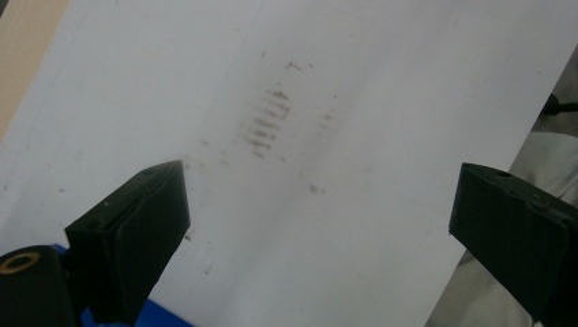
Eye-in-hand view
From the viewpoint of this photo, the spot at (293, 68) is 31 centimeters away.
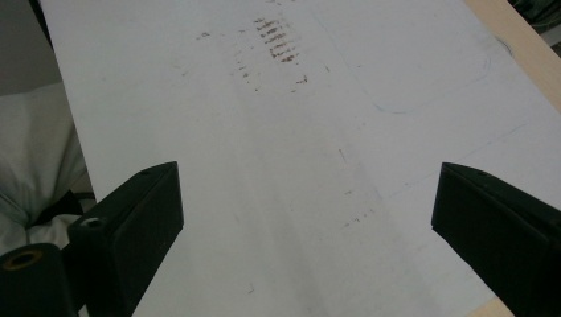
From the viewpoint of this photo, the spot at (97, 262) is 6 centimeters away.
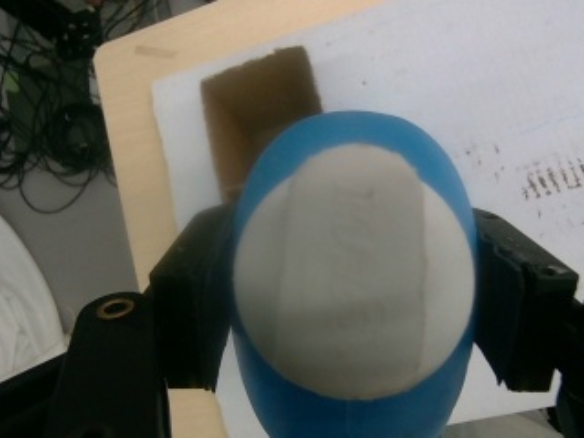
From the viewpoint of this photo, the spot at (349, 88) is 48 centimeters away.
